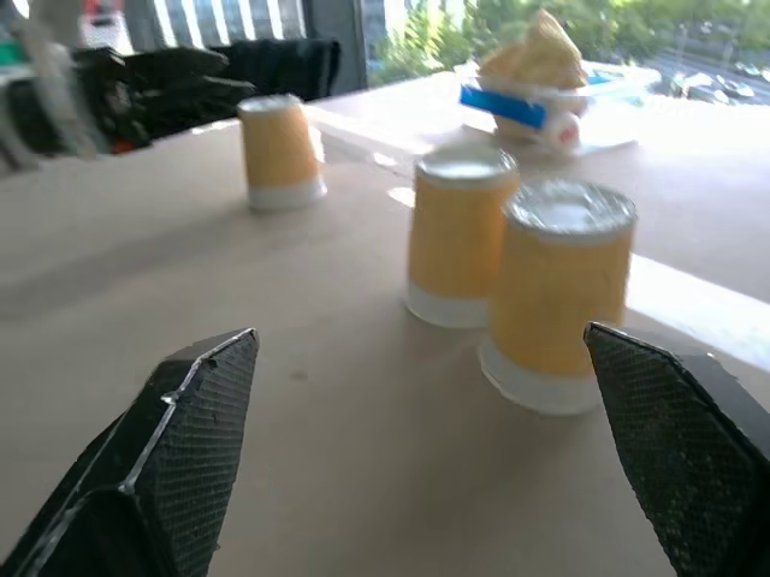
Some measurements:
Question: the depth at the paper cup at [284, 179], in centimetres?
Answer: 40.9 centimetres.

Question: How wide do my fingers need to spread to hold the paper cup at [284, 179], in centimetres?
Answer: 6.0 centimetres.

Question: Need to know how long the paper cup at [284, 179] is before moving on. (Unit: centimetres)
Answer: 9.3 centimetres.

